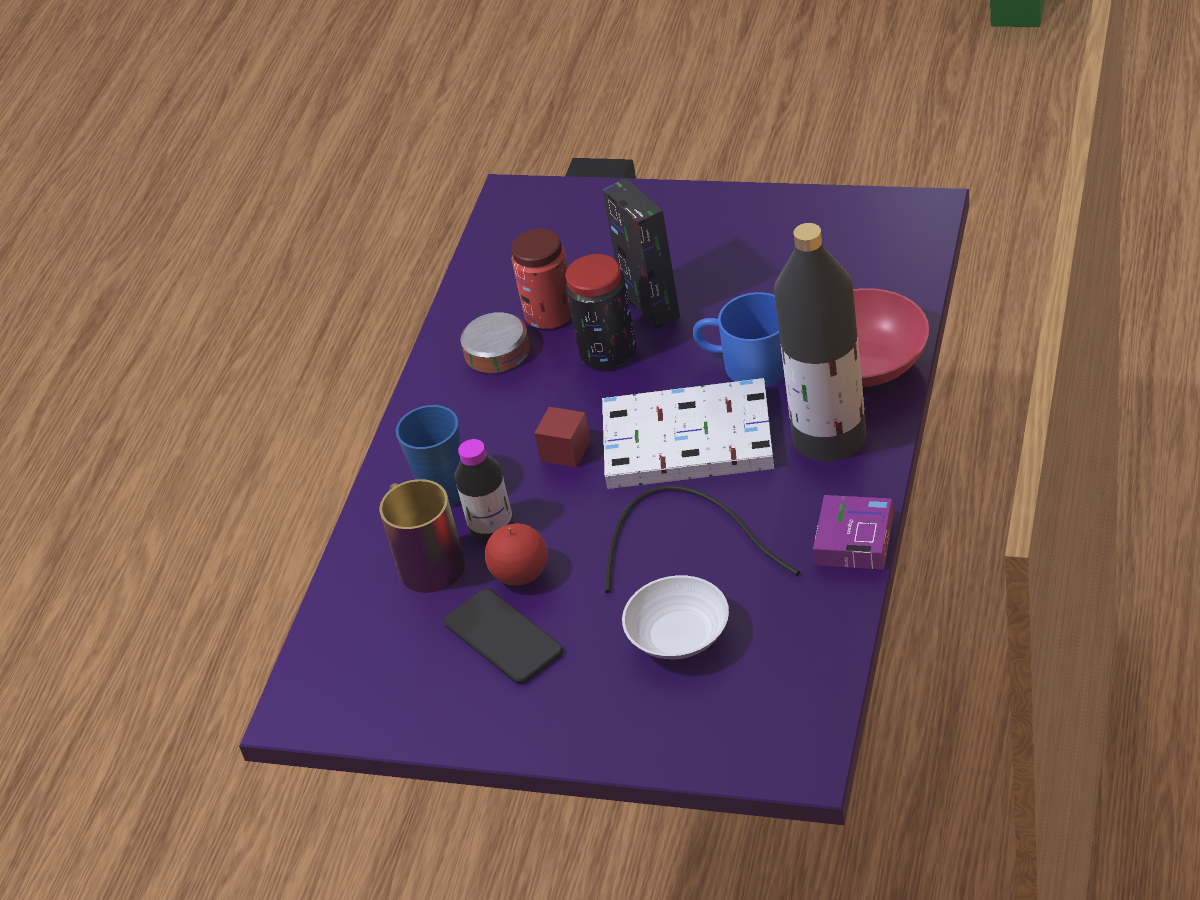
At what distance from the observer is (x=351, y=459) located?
4.101m

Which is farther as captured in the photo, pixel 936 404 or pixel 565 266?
pixel 936 404

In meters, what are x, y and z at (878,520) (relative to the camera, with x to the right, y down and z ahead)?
(0.313, 0.079, 2.562)

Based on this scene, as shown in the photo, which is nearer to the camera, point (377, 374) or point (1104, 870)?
point (1104, 870)

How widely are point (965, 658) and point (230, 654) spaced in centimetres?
120.9

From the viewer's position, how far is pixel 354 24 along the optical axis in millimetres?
5139

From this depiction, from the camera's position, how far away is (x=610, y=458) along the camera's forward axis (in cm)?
270.7

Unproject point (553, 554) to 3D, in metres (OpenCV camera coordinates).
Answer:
(-0.054, 0.121, 2.638)

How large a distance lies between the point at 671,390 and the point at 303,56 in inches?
100.22

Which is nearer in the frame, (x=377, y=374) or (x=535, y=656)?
(x=535, y=656)

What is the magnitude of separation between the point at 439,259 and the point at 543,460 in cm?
178.9

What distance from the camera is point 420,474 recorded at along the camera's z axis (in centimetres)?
267.8

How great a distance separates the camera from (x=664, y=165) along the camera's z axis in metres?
4.591

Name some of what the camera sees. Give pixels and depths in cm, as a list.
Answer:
- jar [600,312]: 278.3 cm
- phone [503,636]: 254.7 cm

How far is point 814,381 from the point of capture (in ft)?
8.512

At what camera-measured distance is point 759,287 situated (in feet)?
9.599

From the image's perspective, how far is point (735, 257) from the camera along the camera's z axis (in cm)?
297.6

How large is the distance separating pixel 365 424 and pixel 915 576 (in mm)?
1077
